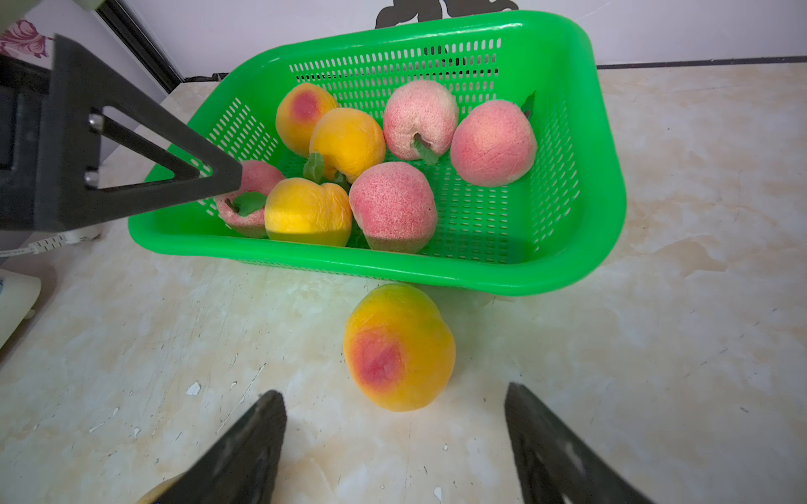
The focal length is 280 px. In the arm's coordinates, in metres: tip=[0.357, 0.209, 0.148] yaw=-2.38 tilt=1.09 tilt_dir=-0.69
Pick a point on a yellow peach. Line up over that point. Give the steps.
Yellow peach: at (399, 349)
Spot straight below the gripper: (436, 433)
Gap right in the picture ≈ -0.013 m
Gap up in the picture ≈ 0.036 m
Picture right, in the arm's axes = (cos(yaw), sin(yaw)) = (cos(-2.38), sin(-2.38)) = (-0.724, -0.690)
Picture up, in the arm's axes = (-sin(yaw), cos(yaw)) = (0.690, -0.724)
Move = gap right × picture right + gap up × picture up = -0.013 × (-0.724, -0.690) + 0.036 × (0.690, -0.724) = (0.034, -0.017) m
Target = tip + move = (0.357, 0.209) + (0.034, -0.017) = (0.391, 0.192) m
Length of the move = √(0.034² + (-0.017)²) = 0.038 m
Lined up before moving (within 0.02 m)? 0.038 ≥ 0.02, so no
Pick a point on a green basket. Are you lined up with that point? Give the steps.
Green basket: at (522, 237)
Spot straight below the gripper: (436, 433)
Gap right in the picture ≈ 0.090 m
Gap up in the picture ≈ 0.141 m
Picture right, in the arm's axes = (cos(yaw), sin(yaw)) = (cos(-2.38), sin(-2.38)) = (-0.724, -0.690)
Picture up, in the arm's axes = (-sin(yaw), cos(yaw)) = (0.690, -0.724)
Move = gap right × picture right + gap up × picture up = 0.090 × (-0.724, -0.690) + 0.141 × (0.690, -0.724) = (0.032, -0.164) m
Target = tip + move = (0.357, 0.209) + (0.032, -0.164) = (0.389, 0.045) m
Length of the move = √(0.032² + (-0.164)²) = 0.167 m
Lined up (within 0.02 m)? 0.167 ≥ 0.02, so no
